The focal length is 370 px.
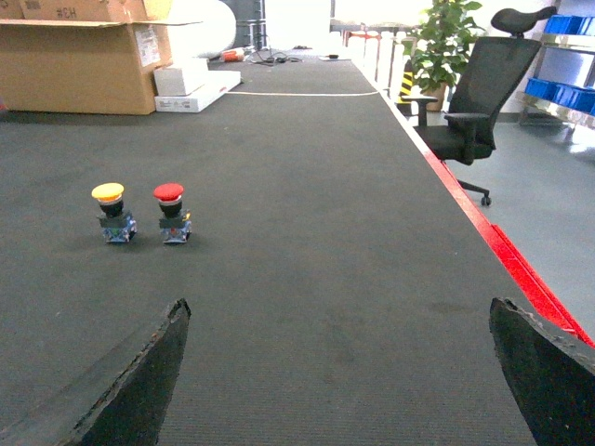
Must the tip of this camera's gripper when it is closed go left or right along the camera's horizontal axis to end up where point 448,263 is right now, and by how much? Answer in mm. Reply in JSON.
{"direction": "right", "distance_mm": 179}

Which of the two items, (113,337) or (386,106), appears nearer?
(113,337)

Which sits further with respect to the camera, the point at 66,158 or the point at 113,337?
the point at 66,158

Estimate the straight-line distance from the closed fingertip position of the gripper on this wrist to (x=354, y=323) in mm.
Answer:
302

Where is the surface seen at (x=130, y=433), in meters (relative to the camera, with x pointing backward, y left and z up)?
(-0.073, 0.034, -0.040)

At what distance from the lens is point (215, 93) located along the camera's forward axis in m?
1.27

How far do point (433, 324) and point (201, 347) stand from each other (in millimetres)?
237

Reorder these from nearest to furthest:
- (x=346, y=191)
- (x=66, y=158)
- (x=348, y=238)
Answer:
(x=348, y=238) < (x=346, y=191) < (x=66, y=158)

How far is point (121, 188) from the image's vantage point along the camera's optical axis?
0.49 metres

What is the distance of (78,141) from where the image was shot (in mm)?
906

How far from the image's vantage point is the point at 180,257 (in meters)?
0.49

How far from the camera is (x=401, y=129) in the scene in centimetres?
102.3

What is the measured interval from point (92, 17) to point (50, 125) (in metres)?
0.31

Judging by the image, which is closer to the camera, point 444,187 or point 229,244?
point 229,244

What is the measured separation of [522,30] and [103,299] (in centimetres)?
232.8

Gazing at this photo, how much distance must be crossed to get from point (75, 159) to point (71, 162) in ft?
0.06

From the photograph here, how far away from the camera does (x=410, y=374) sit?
0.34 metres

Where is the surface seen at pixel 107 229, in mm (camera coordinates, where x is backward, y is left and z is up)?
(-504, 267, 3)

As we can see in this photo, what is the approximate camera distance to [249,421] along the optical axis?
30.0 cm

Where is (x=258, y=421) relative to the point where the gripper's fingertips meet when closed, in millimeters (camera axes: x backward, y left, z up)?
(-199, 46, -130)

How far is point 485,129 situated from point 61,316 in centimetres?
210.6

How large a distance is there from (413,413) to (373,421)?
35 millimetres

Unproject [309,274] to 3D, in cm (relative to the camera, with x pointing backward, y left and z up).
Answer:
(-46.2, -0.5, -5.3)

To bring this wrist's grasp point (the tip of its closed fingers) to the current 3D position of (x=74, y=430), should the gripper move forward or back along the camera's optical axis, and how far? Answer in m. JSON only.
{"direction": "back", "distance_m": 0.042}

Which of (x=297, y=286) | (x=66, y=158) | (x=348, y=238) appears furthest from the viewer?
(x=66, y=158)

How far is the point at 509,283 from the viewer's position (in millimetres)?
455

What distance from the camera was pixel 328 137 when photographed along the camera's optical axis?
955mm
